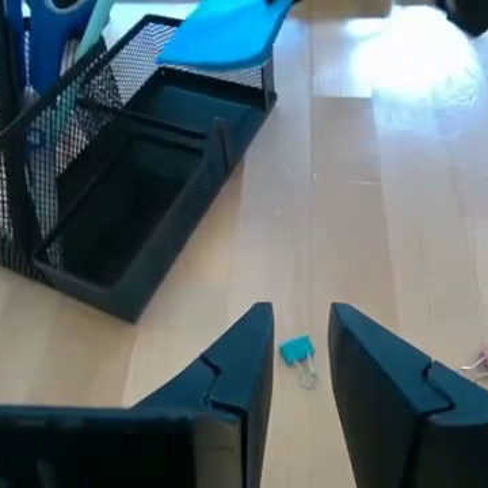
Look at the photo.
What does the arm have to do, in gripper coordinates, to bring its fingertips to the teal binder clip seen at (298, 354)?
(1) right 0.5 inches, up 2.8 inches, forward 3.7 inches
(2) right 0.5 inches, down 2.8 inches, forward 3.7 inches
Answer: 2
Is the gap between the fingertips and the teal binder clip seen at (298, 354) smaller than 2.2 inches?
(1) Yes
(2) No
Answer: 2
